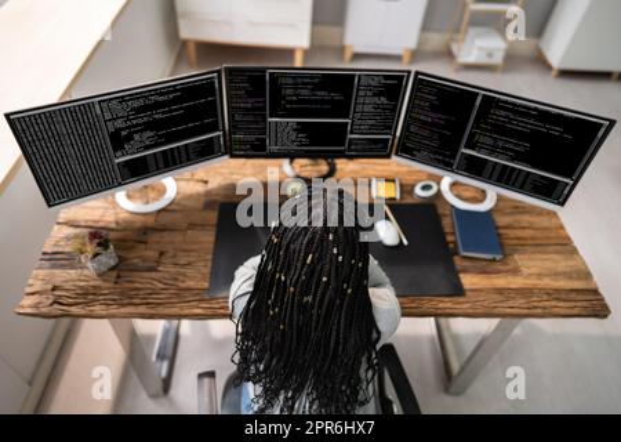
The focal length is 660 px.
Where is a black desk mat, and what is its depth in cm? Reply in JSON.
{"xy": [395, 261], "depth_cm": 202.1}
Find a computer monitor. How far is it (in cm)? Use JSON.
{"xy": [498, 138], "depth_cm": 200.1}
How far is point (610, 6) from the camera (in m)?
3.816
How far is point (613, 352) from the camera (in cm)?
272.8
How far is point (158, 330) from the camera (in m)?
2.679
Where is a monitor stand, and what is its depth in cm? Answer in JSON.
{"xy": [149, 205], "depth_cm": 212.7}
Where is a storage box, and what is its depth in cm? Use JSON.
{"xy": [482, 47], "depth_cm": 410.3}
